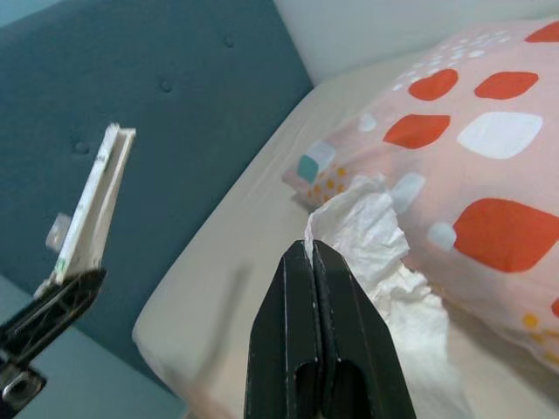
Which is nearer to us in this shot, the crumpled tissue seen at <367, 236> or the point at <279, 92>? the crumpled tissue seen at <367, 236>
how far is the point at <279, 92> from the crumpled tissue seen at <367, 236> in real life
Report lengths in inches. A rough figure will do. roughly 35 in
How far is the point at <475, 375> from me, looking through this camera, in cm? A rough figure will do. I'd say 29 cm.
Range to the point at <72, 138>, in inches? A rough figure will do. About 24 in from the camera.
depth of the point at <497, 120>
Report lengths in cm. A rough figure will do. I'd say 27 cm.
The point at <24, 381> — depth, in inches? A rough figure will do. It's roughly 8 in from the lens.
